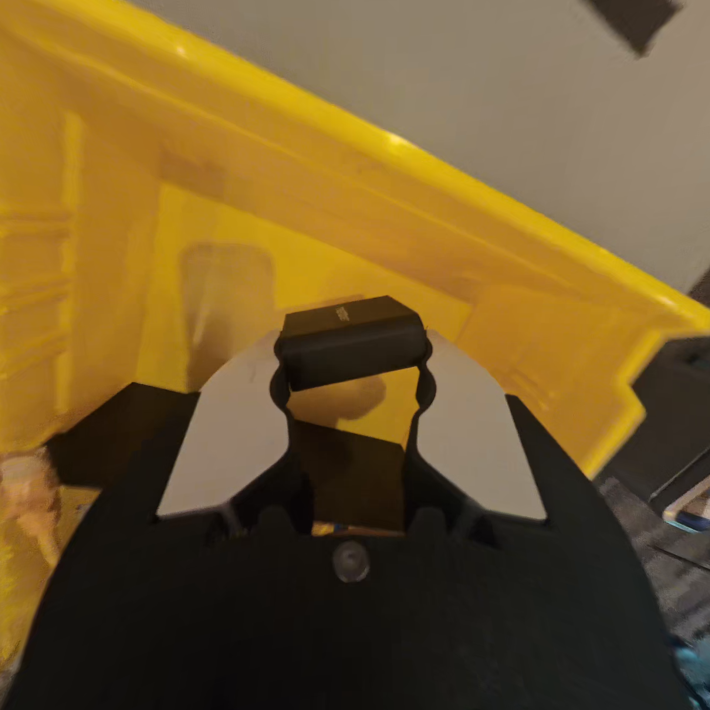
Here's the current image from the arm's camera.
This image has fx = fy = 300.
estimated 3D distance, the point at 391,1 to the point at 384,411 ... 213 mm
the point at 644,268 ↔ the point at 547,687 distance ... 253 mm
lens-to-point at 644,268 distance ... 198 mm
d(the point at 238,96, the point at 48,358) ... 118 mm
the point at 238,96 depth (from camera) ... 62 mm
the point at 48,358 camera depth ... 112 mm
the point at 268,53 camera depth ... 133 mm
